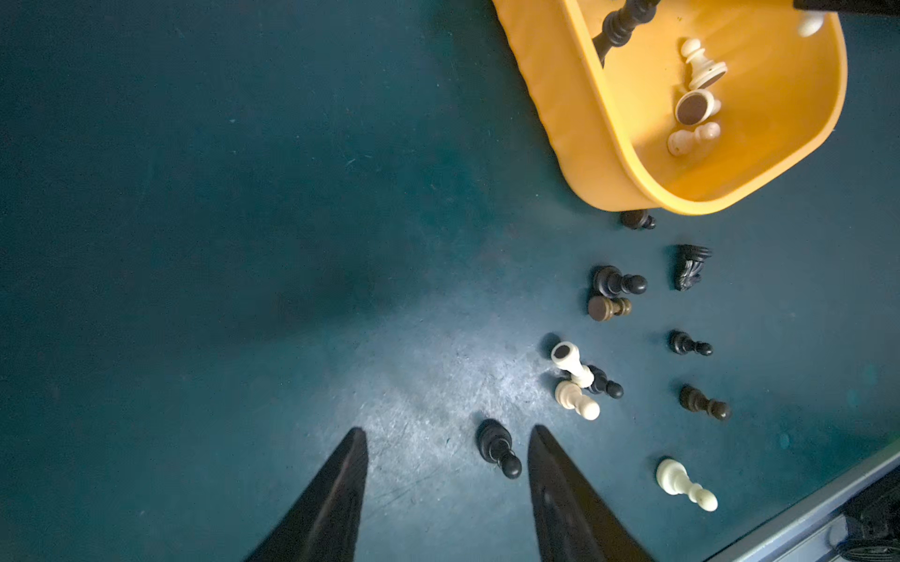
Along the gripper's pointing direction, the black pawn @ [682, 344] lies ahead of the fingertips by eleven centimetres.
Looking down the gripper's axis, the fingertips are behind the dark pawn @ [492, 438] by six centimetres.
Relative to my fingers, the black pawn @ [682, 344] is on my right.
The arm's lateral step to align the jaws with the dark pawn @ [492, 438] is three centimetres right.
